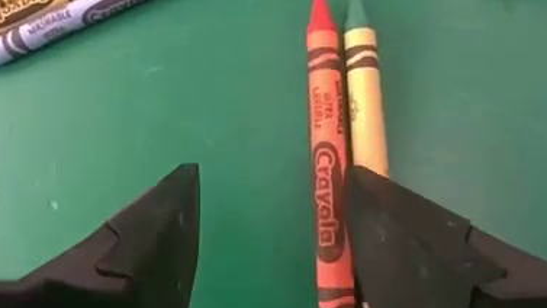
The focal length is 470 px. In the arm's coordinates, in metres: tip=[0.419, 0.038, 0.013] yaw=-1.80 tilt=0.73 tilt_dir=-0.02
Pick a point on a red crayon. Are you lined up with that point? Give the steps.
Red crayon: at (325, 172)
Where the gripper would land if it went straight down: (280, 196)
Offset right in the image ~ 0.012 m
Offset up in the image ~ 0.005 m
Image right, in the arm's axes = (cos(yaw), sin(yaw)) = (cos(-1.80), sin(-1.80)) = (-0.227, -0.974)
Image up, in the arm's axes = (-sin(yaw), cos(yaw)) = (0.974, -0.227)
Move = offset right * image right + offset up * image up = 0.012 * (-0.227, -0.974) + 0.005 * (0.974, -0.227) = (0.002, -0.013) m
New position = tip + move = (0.419, 0.038) + (0.002, -0.013) = (0.421, 0.025) m
Length of the move = sqrt(0.002**2 + (-0.013)**2) = 0.013 m
Lined up (within 0.02 m)? 0.013 < 0.02, so yes
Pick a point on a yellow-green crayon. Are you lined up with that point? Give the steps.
Yellow-green crayon: at (363, 99)
Where the gripper would land if it went straight down: (280, 196)
Offset right in the image ~ 0.023 m
Offset up in the image ~ 0.023 m
Image right, in the arm's axes = (cos(yaw), sin(yaw)) = (cos(-1.80), sin(-1.80)) = (-0.227, -0.974)
Image up, in the arm's axes = (-sin(yaw), cos(yaw)) = (0.974, -0.227)
Move = offset right * image right + offset up * image up = 0.023 * (-0.227, -0.974) + 0.023 * (0.974, -0.227) = (0.017, -0.028) m
New position = tip + move = (0.419, 0.038) + (0.017, -0.028) = (0.436, 0.010) m
Length of the move = sqrt(0.017**2 + (-0.028)**2) = 0.033 m
Lined up (within 0.02 m)? 0.033 >= 0.02, so no
